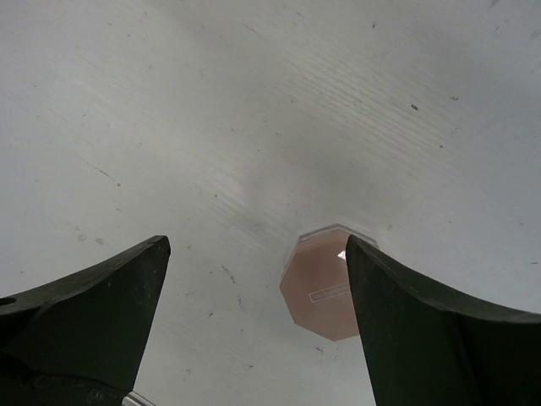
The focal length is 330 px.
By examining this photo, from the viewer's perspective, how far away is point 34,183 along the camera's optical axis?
9.70 inches

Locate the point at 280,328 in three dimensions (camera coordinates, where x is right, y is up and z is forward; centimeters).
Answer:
(0.7, -8.7, 23.9)

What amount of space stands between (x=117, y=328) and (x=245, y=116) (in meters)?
0.147

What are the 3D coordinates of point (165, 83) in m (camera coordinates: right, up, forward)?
(-0.068, 0.081, 0.213)

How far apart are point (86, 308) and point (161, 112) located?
162 millimetres

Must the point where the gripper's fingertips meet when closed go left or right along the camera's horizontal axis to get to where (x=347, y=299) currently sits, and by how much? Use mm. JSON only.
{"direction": "right", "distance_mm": 51}

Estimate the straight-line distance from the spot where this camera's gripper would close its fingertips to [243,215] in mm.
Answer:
77

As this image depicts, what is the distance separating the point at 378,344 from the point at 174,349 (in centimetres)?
19.9

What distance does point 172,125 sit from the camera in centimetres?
21.8

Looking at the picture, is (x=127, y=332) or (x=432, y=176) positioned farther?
(x=432, y=176)

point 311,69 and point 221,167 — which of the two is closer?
point 311,69

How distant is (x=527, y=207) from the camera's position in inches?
7.65

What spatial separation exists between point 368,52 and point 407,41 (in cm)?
2.2

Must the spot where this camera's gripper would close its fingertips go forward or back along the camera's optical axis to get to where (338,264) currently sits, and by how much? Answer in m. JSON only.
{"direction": "forward", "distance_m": 0.042}

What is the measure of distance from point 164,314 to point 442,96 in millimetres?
241

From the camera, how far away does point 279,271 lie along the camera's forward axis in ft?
0.753

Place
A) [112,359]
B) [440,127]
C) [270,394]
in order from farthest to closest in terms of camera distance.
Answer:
1. [270,394]
2. [440,127]
3. [112,359]

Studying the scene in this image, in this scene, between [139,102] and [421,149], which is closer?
[421,149]

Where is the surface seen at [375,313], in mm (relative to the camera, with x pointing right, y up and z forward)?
(35, -35, 111)

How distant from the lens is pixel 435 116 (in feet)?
0.628

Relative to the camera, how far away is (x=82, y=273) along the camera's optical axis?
0.324 ft

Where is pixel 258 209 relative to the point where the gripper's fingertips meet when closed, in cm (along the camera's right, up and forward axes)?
(-0.2, 1.6, 7.2)

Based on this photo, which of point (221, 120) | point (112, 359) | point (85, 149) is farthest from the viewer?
point (85, 149)

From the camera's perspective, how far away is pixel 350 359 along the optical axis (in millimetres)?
236

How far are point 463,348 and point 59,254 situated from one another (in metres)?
0.281

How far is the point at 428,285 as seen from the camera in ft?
0.300

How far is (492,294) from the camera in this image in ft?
0.686
